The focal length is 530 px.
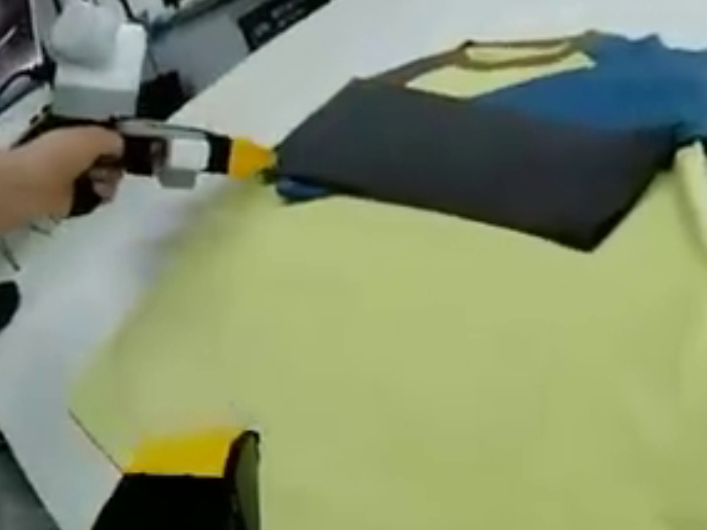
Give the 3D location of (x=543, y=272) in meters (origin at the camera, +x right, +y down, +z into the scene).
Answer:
(0.083, 0.004, 0.221)

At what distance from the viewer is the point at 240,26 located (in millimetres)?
2097

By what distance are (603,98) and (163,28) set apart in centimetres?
265.2

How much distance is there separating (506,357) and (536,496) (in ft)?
0.201

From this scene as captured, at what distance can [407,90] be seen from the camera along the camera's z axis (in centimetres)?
42.4

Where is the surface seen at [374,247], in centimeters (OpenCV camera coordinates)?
(1.2, -0.9, 28.9)

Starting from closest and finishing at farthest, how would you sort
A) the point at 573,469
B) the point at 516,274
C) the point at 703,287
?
the point at 573,469, the point at 703,287, the point at 516,274

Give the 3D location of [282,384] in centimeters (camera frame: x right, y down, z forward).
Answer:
(-3.6, 5.6, 24.5)

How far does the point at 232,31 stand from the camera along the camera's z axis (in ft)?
6.904

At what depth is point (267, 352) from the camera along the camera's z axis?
26.6 cm

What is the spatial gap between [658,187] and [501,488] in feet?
0.545

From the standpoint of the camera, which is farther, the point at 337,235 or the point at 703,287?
the point at 337,235

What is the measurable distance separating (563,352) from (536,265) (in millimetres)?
52

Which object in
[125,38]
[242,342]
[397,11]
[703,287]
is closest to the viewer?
[703,287]

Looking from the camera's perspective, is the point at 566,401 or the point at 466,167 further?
the point at 466,167

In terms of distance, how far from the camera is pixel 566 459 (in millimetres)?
158

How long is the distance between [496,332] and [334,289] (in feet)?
0.317

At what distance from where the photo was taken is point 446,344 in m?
0.218

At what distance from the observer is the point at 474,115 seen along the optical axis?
1.122 ft

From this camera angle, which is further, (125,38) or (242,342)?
(125,38)

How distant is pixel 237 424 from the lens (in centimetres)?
24.0

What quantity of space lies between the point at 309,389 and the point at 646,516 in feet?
0.490

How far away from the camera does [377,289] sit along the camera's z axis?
26.3 centimetres
